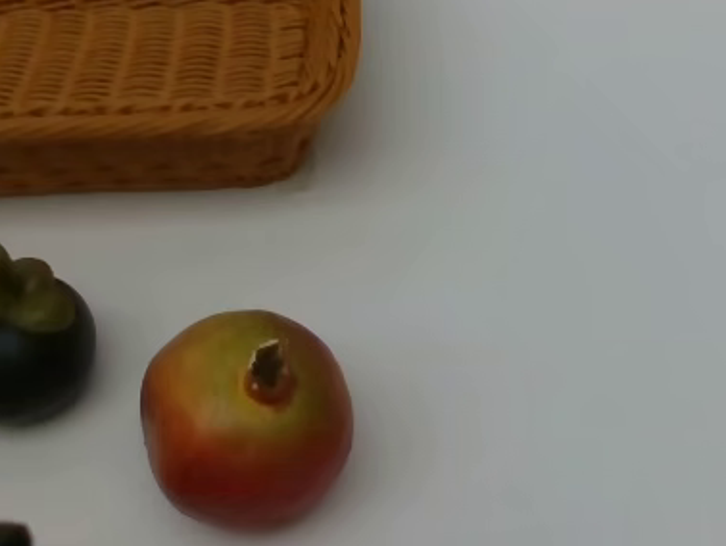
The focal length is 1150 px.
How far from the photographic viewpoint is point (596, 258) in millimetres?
496

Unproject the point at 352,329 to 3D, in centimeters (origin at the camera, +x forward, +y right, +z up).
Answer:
(48.3, -0.4, -2.4)

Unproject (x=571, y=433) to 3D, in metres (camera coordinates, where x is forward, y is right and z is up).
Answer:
(0.436, 0.079, -0.061)

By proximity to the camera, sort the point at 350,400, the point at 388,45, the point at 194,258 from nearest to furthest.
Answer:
1. the point at 350,400
2. the point at 194,258
3. the point at 388,45

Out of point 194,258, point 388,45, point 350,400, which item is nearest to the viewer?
point 350,400

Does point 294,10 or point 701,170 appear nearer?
point 701,170

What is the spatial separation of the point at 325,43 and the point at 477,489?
0.222 metres

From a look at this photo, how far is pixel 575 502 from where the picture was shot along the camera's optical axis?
41.6 cm

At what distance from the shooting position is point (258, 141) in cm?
51.2

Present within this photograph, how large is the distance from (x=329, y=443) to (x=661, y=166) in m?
0.226

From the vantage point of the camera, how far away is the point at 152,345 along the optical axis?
0.489 m

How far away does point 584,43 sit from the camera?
0.598m

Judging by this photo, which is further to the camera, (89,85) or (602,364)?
(89,85)

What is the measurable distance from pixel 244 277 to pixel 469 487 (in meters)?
0.146

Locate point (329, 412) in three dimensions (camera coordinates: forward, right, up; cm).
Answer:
(40.0, -1.2, -4.8)

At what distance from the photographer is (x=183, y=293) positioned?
507 mm

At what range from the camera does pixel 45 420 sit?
469 millimetres

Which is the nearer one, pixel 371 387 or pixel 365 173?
pixel 371 387

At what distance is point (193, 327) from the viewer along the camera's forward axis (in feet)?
1.378

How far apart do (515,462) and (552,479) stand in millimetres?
15

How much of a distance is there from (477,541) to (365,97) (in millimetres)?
258

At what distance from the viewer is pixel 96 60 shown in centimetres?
64.1

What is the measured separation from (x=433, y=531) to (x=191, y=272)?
170mm
